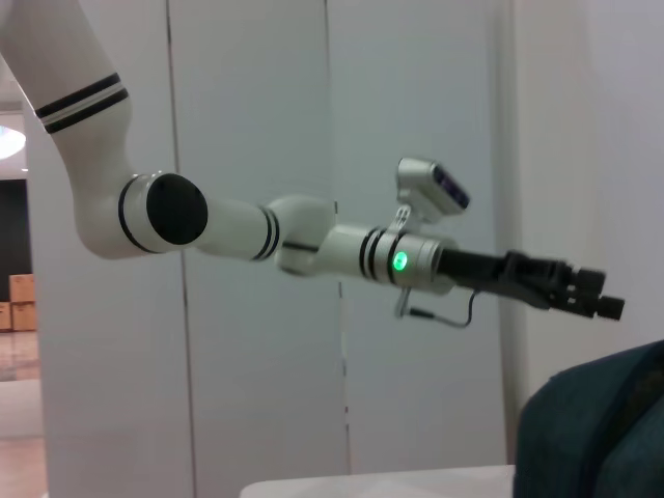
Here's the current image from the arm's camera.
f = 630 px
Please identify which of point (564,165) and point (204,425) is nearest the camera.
point (564,165)

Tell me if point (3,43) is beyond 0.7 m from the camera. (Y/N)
N

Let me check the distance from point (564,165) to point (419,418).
0.70 m

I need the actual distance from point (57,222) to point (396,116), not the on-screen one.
0.85 m

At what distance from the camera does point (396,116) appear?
1.53 m

